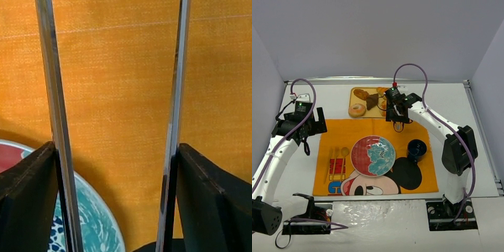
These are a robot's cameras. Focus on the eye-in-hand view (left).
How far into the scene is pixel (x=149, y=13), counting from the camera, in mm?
240 mm
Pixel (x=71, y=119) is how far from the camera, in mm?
264 mm
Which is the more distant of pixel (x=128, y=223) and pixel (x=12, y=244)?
Pixel (x=128, y=223)
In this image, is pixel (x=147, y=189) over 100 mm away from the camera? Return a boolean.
True
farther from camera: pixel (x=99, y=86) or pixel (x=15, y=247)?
Pixel (x=99, y=86)
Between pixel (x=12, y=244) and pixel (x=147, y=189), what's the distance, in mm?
203 mm
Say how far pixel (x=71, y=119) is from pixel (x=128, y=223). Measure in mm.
104 mm
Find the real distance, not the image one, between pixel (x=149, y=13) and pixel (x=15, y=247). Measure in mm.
195 mm
